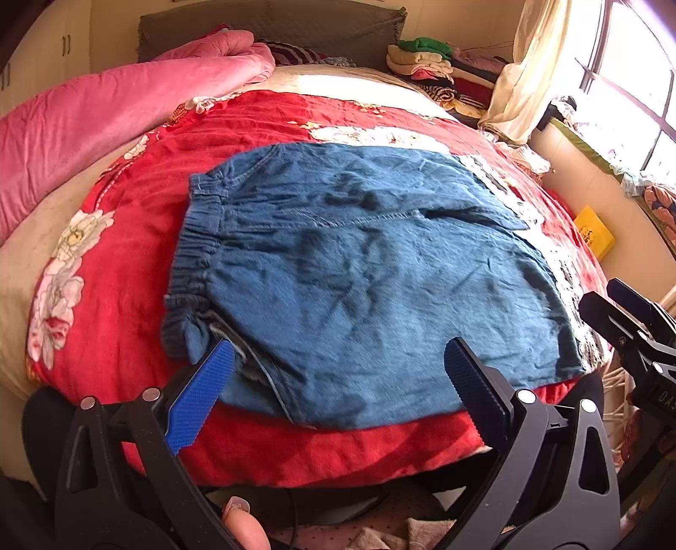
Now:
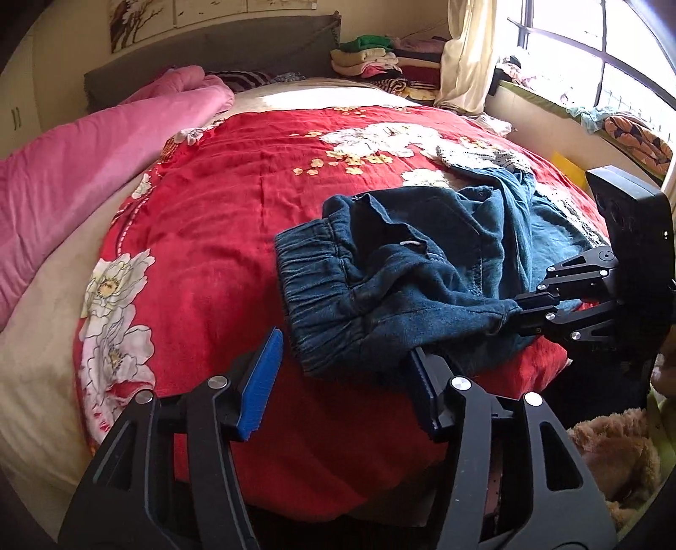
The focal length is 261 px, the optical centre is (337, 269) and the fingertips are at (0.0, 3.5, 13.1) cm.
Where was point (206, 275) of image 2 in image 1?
[136, 248]
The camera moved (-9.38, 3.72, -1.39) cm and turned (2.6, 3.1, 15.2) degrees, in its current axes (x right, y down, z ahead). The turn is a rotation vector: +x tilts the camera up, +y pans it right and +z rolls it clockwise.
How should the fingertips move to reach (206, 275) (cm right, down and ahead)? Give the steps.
In image 1: (136, 248)
Lens distortion: too large to triangulate
Estimated depth ≈ 20.1 cm
Right of the camera ≈ -11.0 cm
Down from the camera ≈ 0.4 cm
From the fingertips = (right, down, depth) - fingertips = (-11.0, 0.4, 20.1) - (0.0, 3.5, 13.1) = (-11.0, -3.1, 7.0) cm
If I closed now, would that point be between the fingertips? no
